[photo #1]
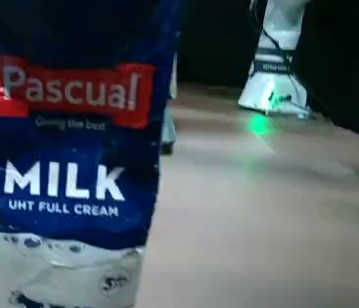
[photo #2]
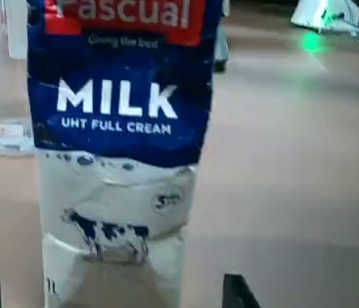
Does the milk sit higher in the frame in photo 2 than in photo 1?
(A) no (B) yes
B
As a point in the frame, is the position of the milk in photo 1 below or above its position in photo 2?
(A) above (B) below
B
